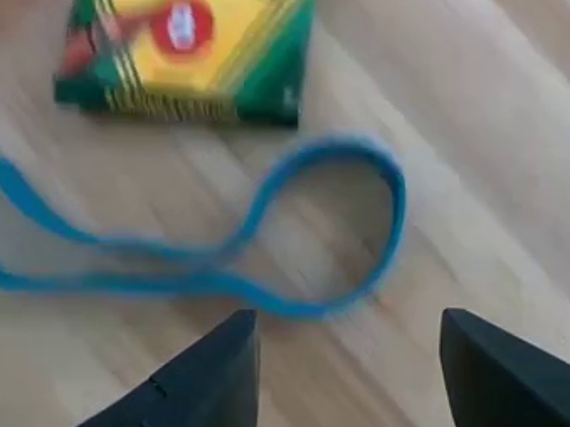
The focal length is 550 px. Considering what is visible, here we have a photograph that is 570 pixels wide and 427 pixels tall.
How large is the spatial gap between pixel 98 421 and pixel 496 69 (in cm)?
14.0

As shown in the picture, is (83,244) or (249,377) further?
(83,244)

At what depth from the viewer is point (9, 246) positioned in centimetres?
16.2

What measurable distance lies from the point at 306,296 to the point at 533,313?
64mm

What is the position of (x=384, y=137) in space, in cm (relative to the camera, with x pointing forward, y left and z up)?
(15.6, -2.9, 2.2)

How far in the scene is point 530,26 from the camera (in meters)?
0.156

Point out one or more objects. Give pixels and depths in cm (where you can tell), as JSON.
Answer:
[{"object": "blue rubber band", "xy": [155, 244]}, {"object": "loose crayon box", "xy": [199, 17], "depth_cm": 14.7}]

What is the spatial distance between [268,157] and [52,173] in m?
0.064

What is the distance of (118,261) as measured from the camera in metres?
0.160

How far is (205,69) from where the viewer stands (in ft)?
0.480

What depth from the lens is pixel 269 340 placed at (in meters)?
0.154

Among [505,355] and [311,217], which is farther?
[311,217]

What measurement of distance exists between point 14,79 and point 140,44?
46 mm

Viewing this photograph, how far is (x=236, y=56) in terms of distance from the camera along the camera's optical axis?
0.146 m

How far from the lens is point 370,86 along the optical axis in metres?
0.158

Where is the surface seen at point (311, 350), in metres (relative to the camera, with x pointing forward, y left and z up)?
(0.153, -0.008, -0.039)

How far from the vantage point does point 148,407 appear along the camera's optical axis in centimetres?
6.5

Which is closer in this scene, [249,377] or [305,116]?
[249,377]
